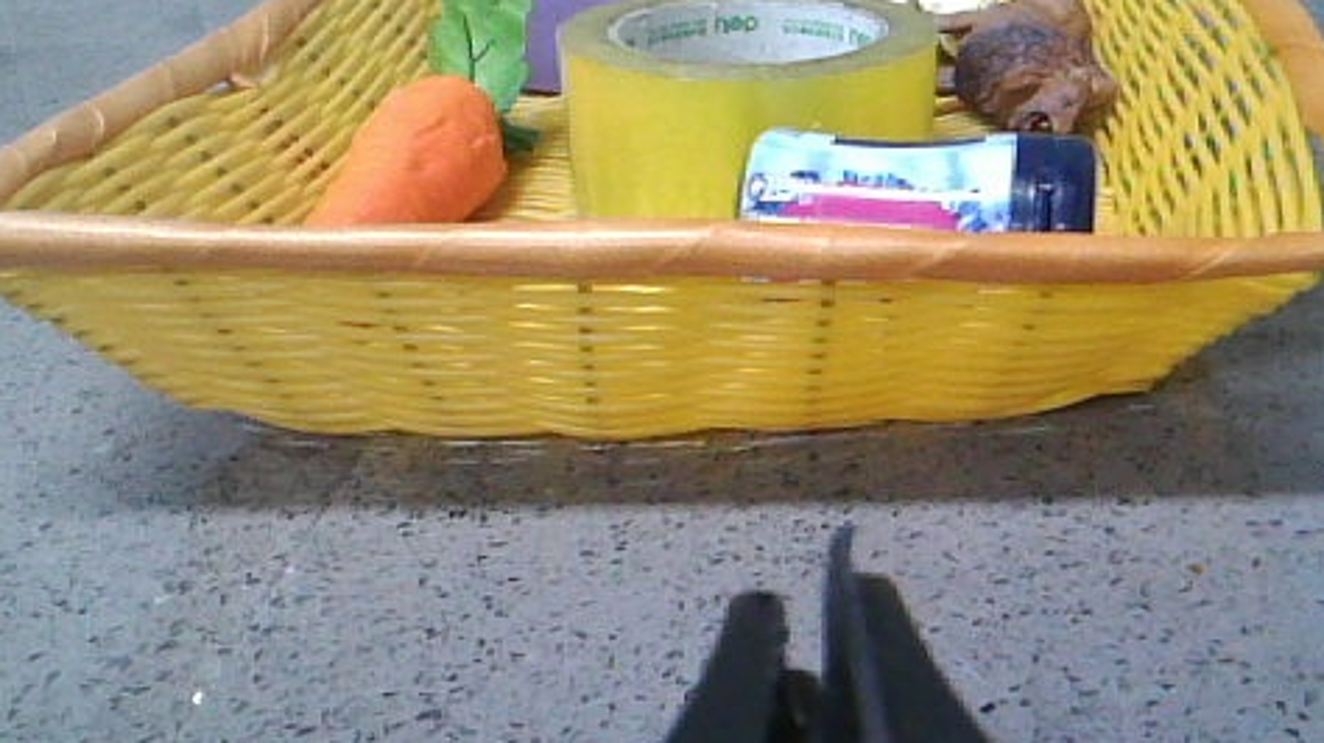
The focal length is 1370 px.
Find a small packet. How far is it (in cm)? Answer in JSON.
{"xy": [914, 182], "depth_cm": 30.0}
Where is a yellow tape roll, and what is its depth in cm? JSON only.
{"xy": [749, 99], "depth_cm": 35.5}
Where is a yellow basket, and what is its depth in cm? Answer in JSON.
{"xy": [688, 325], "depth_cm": 26.1}
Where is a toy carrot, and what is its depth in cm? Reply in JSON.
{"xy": [420, 149], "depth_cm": 38.0}
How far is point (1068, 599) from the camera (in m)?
0.252
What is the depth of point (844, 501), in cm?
28.3
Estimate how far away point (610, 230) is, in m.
0.247
